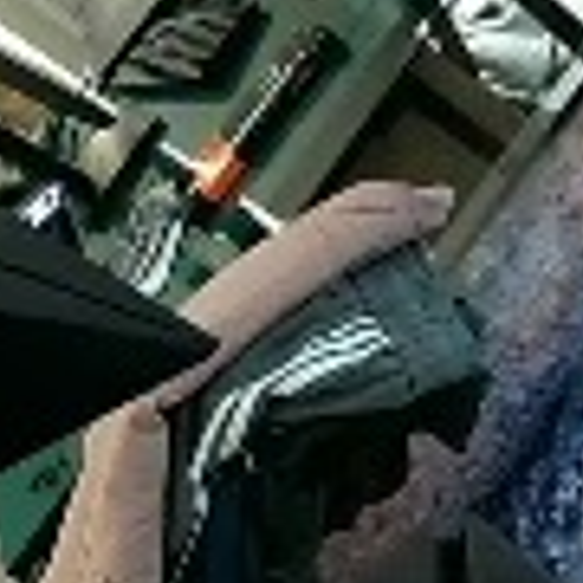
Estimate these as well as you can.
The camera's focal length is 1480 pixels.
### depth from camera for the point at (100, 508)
101.6 centimetres

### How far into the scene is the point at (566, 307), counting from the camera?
102.9 centimetres

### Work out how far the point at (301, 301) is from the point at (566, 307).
18.6 centimetres

